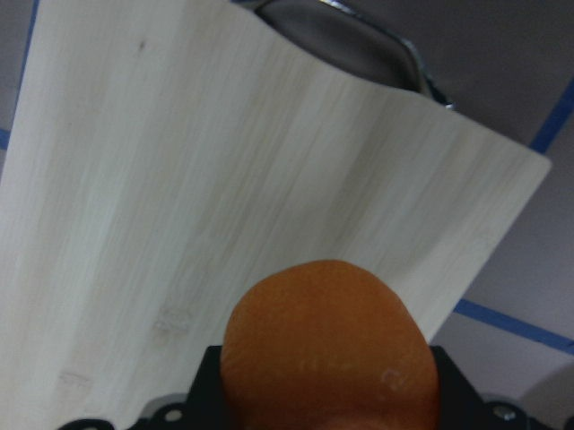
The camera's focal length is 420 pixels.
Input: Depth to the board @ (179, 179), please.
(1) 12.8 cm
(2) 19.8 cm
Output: 2
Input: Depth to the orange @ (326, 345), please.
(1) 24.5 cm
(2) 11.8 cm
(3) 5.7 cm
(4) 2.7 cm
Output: 2
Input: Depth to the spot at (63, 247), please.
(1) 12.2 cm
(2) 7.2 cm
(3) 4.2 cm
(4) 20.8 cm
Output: 4
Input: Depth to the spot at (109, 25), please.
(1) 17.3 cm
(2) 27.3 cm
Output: 1
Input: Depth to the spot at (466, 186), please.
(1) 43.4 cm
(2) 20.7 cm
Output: 2
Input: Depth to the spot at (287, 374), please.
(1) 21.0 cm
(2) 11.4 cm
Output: 2
